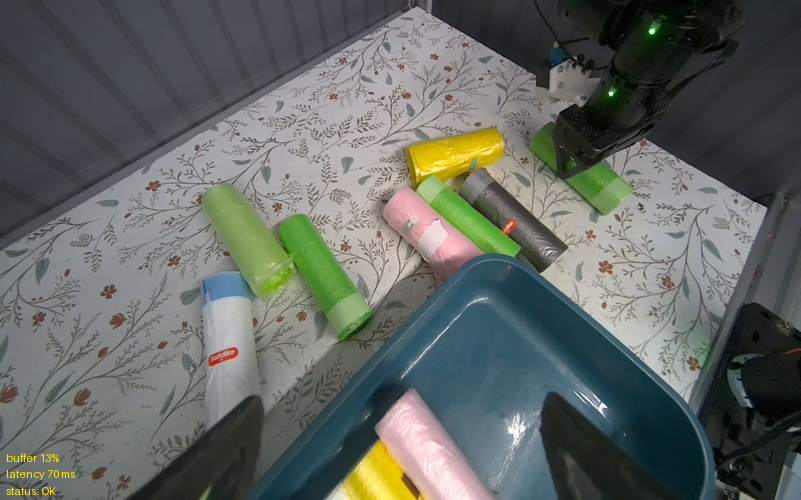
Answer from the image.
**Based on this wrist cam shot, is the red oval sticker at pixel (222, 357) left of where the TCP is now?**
yes

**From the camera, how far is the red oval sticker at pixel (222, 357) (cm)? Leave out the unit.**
26.8

